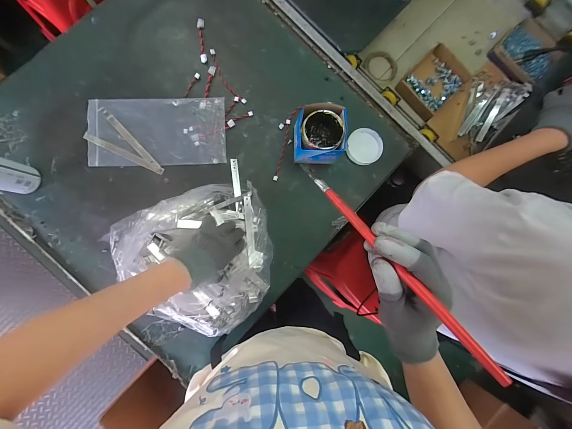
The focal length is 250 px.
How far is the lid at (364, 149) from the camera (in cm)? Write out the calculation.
Edges: (364, 127), (364, 166)
True size across the line of sight: about 9.3 cm
Size in pixels = 166 - 127 = 39 px
Distance from the camera = focal length * true size / size in pixels = 250 * 9.3 / 39 = 59.6 cm
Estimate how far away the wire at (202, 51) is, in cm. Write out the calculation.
Edges: (200, 17), (204, 64)
True size across the line of sight: about 11.1 cm
Size in pixels = sqrt((204 - 200)^2 + (64 - 17)^2) = 47 px
Distance from the camera = focal length * true size / size in pixels = 250 * 11.1 / 47 = 59.0 cm
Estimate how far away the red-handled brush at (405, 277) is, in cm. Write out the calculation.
Edges: (304, 165), (510, 386)
True size across the line of sight: about 29.5 cm
Size in pixels = sqrt((510 - 304)^2 + (386 - 165)^2) = 302 px
Distance from the camera = focal length * true size / size in pixels = 250 * 29.5 / 302 = 24.4 cm
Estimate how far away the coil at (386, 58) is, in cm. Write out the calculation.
Edges: (362, 66), (397, 66)
True size across the line of sight: about 9.8 cm
Size in pixels = 397 - 362 = 35 px
Distance from the camera = focal length * true size / size in pixels = 250 * 9.8 / 35 = 70.0 cm
